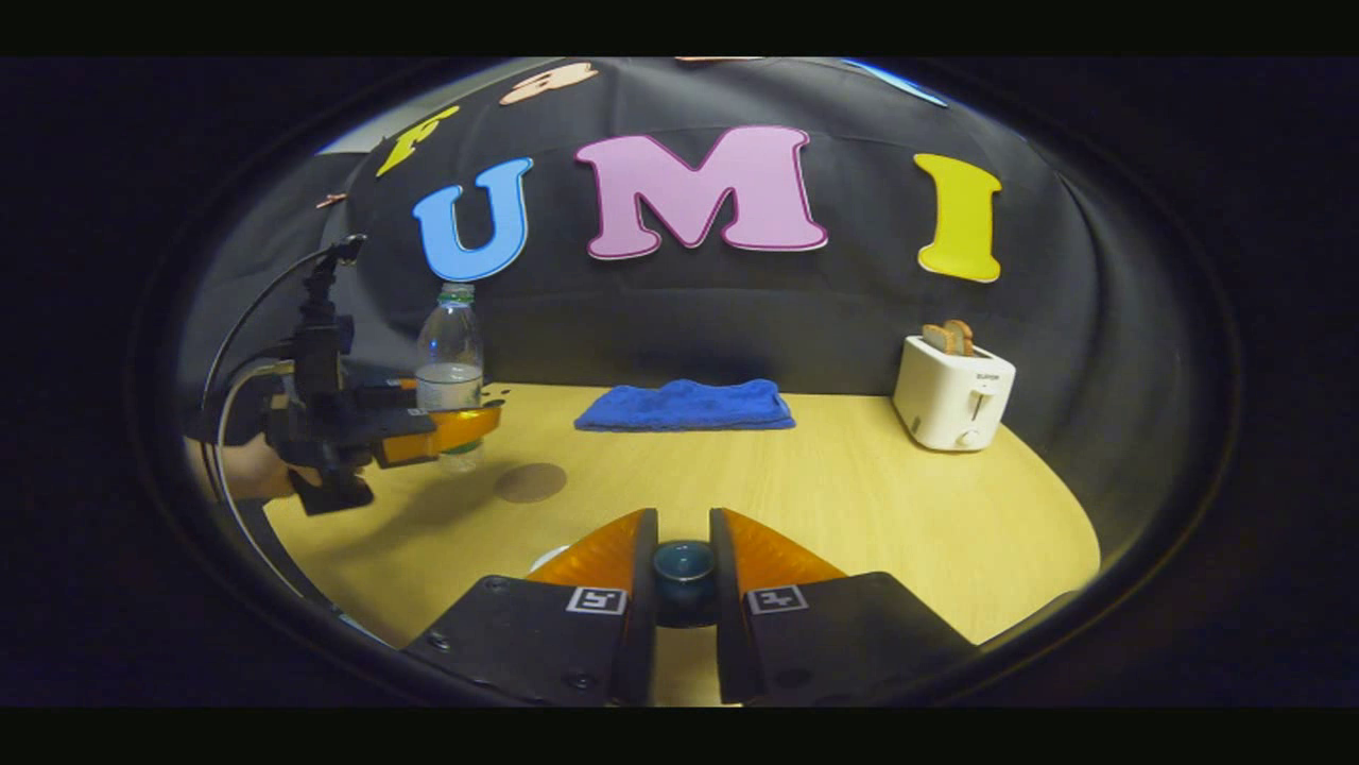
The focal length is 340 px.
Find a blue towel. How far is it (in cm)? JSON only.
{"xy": [682, 407], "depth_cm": 55.0}
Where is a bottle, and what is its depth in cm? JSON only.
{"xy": [436, 384], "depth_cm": 21.2}
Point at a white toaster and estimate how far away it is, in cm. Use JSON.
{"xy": [950, 396], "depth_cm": 33.0}
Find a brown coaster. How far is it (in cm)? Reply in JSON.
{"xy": [531, 481], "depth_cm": 40.2}
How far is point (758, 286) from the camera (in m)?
0.502
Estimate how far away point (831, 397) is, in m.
0.585
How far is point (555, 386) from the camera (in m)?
0.713
